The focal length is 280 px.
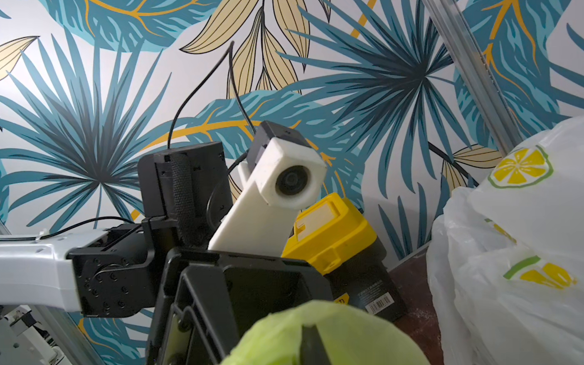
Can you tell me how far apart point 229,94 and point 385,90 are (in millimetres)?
325

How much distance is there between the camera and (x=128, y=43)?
54.1cm

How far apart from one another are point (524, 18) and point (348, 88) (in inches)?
11.41

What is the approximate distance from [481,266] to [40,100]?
79.7 centimetres

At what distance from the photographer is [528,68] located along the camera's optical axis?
481 mm

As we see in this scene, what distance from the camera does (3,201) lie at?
591 mm

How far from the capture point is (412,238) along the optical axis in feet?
2.081

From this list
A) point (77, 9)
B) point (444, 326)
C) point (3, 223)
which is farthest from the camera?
point (3, 223)

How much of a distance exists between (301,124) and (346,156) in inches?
4.55

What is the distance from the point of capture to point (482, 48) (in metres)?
0.541

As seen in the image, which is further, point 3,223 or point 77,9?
point 3,223

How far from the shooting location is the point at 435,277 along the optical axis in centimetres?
39.2

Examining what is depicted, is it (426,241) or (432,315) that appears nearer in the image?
(432,315)

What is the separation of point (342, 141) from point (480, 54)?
309 mm

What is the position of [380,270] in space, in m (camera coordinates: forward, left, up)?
(0.428, -0.132, -0.122)

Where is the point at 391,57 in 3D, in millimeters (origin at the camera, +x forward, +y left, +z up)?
(574, -204, 242)

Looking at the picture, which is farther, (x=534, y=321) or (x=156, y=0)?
(x=156, y=0)

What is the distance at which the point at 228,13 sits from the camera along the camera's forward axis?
0.541 meters

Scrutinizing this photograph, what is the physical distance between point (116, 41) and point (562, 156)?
717mm

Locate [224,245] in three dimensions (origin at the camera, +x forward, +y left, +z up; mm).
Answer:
(182, 44, -38)

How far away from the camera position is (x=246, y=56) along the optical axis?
557mm

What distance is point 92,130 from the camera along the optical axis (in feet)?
1.868

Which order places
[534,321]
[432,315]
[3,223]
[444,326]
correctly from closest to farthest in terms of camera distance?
[534,321], [444,326], [432,315], [3,223]
